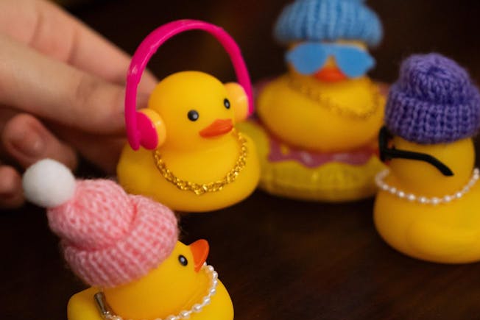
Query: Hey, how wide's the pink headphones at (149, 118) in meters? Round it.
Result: 0.04
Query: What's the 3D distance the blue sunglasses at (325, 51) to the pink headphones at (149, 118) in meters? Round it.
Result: 0.08
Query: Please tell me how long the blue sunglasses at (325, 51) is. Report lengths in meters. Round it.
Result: 0.03
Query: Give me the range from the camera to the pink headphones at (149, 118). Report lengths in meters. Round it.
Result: 0.43
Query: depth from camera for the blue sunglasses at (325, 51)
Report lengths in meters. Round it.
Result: 0.48
